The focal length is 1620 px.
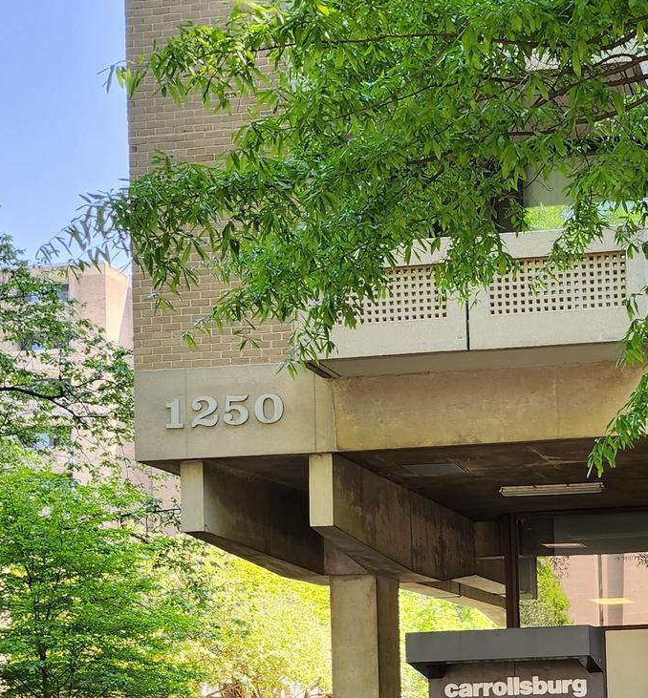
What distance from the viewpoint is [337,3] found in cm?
979

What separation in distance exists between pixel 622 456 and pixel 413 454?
2939 mm

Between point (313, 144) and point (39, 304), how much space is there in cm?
1614

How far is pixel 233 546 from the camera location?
23488 millimetres

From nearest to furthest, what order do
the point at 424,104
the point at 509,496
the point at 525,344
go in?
the point at 424,104
the point at 525,344
the point at 509,496

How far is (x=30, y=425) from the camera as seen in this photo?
2772 centimetres

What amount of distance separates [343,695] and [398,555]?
2.12m

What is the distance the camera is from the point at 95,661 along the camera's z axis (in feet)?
76.4

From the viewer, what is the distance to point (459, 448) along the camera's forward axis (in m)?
21.3

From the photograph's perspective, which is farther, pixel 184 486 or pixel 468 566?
pixel 468 566

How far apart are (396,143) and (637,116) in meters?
1.56

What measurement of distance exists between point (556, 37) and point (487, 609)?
1201 inches

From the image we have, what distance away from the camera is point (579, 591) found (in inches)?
1073

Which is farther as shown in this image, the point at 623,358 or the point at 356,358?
the point at 356,358

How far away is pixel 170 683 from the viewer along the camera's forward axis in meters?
23.8

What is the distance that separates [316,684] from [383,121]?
146 ft

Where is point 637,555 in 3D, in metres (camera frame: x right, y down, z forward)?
(5.25, 3.45, 26.98)

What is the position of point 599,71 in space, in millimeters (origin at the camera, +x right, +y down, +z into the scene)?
(1670, -1685, 9645)

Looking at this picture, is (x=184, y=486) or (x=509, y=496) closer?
(x=184, y=486)

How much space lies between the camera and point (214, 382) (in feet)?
70.6

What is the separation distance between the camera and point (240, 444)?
70.5 feet

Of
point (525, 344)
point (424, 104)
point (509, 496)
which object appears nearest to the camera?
point (424, 104)

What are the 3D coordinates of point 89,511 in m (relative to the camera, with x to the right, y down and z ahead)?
(-3.33, 2.30, 23.56)
